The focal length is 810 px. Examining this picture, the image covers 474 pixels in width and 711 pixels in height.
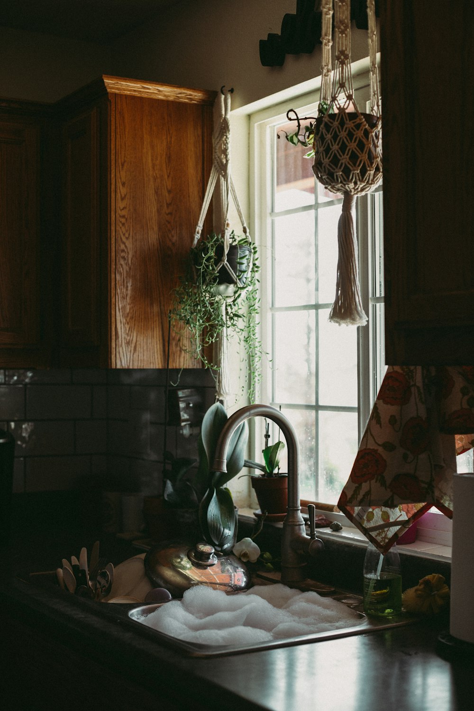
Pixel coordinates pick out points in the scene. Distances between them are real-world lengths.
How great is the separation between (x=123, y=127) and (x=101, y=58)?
912 mm

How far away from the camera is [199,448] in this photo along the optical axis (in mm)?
2281

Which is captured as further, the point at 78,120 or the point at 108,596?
the point at 78,120

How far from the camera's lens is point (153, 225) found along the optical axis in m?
2.44

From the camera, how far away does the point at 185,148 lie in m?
2.50

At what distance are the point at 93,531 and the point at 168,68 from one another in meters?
1.62

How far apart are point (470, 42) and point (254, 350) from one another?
4.83ft

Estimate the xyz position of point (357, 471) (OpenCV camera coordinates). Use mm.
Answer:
(253, 244, 1695)

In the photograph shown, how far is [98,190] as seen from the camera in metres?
2.45

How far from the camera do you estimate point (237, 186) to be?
2555 millimetres

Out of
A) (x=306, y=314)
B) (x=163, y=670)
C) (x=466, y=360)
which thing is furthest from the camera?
(x=306, y=314)

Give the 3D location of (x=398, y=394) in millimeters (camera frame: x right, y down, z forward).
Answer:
(336, 80, 1678)

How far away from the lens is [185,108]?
2.50 meters

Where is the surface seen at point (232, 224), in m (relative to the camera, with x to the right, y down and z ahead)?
(-0.01, -0.41, 2.54)

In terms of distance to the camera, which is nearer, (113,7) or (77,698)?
(77,698)

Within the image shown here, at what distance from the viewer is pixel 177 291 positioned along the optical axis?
8.02 ft

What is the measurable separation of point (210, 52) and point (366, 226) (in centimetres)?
89

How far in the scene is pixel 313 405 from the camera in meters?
2.34

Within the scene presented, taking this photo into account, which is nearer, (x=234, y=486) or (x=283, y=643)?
(x=283, y=643)

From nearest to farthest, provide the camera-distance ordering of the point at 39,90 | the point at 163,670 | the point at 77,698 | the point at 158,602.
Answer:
the point at 163,670 → the point at 77,698 → the point at 158,602 → the point at 39,90

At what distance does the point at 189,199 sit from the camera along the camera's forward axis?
2510 millimetres

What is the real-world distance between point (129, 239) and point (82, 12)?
984 millimetres

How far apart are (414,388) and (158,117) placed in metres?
1.26
